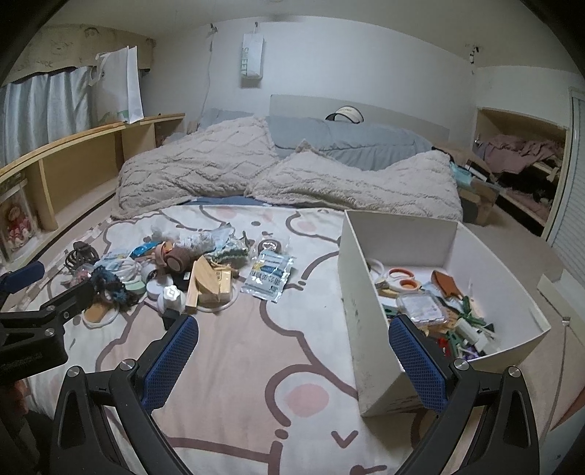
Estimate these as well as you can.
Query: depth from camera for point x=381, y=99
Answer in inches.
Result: 40.5 inches.
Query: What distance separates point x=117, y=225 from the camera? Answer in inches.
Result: 19.1 inches.
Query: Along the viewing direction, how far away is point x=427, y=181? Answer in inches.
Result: 22.3 inches.
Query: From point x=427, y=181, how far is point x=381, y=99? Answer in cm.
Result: 83.0 centimetres.
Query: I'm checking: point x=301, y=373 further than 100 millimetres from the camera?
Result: Yes.
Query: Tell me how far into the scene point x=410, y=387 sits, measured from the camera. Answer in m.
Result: 0.149 metres.
